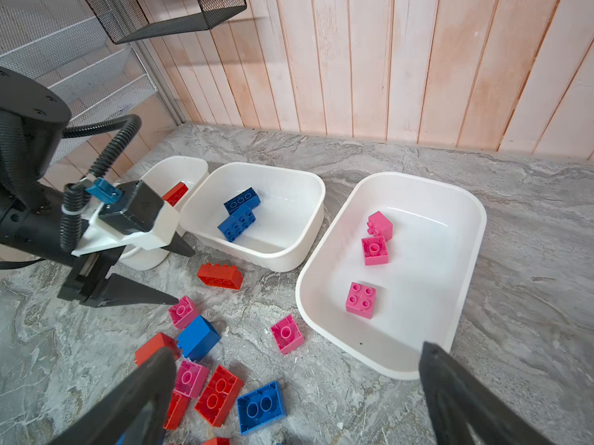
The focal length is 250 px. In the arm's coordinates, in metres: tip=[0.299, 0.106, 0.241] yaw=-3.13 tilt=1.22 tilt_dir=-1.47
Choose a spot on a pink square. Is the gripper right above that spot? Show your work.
Pink square: at (361, 295)
Going straight down, the gripper lands at: (344, 424)
Gap right in the picture ≈ 0.041 m
Gap up in the picture ≈ 0.119 m
Picture right, in the arm's axes = (cos(yaw), sin(yaw)) = (cos(-3.13), sin(-3.13)) = (-1.000, -0.012)
Picture up, in the arm's axes = (-sin(yaw), cos(yaw)) = (0.012, -1.000)
Move = gap right × picture right + gap up × picture up = 0.041 × (-1.000, -0.012) + 0.119 × (0.012, -1.000) = (-0.040, -0.119) m
Goal = tip + move = (0.299, 0.106) + (-0.040, -0.119) = (0.259, -0.013) m
Distance to move = √((-0.040)² + (-0.119)²) = 0.126 m
Lined up (within 0.02 m)? 0.126 ≥ 0.02, so no
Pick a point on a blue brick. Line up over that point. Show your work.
Blue brick: at (260, 405)
Going straight down, the gripper lands at: (344, 424)
Gap right in the picture ≈ -0.086 m
Gap up in the picture ≈ 0.016 m
Picture right, in the arm's axes = (cos(yaw), sin(yaw)) = (cos(-3.13), sin(-3.13)) = (-1.000, -0.012)
Picture up, in the arm's axes = (-sin(yaw), cos(yaw)) = (0.012, -1.000)
Move = gap right × picture right + gap up × picture up = -0.086 × (-1.000, -0.012) + 0.016 × (0.012, -1.000) = (0.086, -0.015) m
Goal = tip + move = (0.299, 0.106) + (0.086, -0.015) = (0.385, 0.091) m
Distance to move = √(0.086² + (-0.015)²) = 0.087 m
Lined up already (within 0.02 m)? 0.087 ≥ 0.02, so no
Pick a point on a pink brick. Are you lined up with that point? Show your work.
Pink brick: at (193, 373)
Going straight down, the gripper lands at: (344, 424)
Gap right in the picture ≈ -0.179 m
Gap up in the picture ≈ 0.052 m
Picture right, in the arm's axes = (cos(yaw), sin(yaw)) = (cos(-3.13), sin(-3.13)) = (-1.000, -0.012)
Picture up, in the arm's axes = (-sin(yaw), cos(yaw)) = (0.012, -1.000)
Move = gap right × picture right + gap up × picture up = -0.179 × (-1.000, -0.012) + 0.052 × (0.012, -1.000) = (0.180, -0.050) m
Goal = tip + move = (0.299, 0.106) + (0.180, -0.050) = (0.479, 0.056) m
Distance to move = √(0.180² + (-0.050)²) = 0.187 m
Lined up (within 0.02 m)? 0.187 ≥ 0.02, so no
